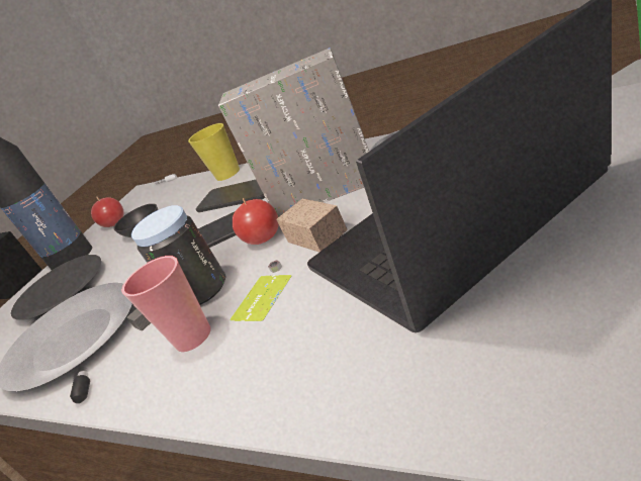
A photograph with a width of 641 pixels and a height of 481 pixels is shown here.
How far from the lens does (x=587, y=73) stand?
534 millimetres

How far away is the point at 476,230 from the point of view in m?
0.522

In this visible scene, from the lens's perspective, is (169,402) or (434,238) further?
(169,402)

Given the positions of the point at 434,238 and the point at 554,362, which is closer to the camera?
the point at 554,362

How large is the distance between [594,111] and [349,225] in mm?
334

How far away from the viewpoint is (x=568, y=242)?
0.555m

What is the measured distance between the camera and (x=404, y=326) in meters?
0.540

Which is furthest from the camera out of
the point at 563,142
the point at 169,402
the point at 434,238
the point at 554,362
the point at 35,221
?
the point at 35,221

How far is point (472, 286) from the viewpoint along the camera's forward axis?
552 millimetres

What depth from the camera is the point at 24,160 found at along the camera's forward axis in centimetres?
96.8

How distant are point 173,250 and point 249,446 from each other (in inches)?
11.30

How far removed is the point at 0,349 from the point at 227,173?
0.509 m

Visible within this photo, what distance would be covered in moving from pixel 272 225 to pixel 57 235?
18.87 inches

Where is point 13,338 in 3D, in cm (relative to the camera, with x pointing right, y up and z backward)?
(-50.5, -16.0, -87.8)

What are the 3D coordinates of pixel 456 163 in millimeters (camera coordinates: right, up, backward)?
(120, 68, -470)

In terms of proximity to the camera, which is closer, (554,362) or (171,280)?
(554,362)

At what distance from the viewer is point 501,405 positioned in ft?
1.410

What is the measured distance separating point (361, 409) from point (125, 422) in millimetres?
281

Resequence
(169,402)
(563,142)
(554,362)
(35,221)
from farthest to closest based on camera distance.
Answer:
(35,221) > (169,402) > (563,142) > (554,362)

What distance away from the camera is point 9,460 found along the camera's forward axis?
2049 mm

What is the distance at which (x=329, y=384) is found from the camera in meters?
0.522

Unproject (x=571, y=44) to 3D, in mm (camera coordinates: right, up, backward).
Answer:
(237, 184, -503)

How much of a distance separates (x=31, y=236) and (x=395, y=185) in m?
0.819
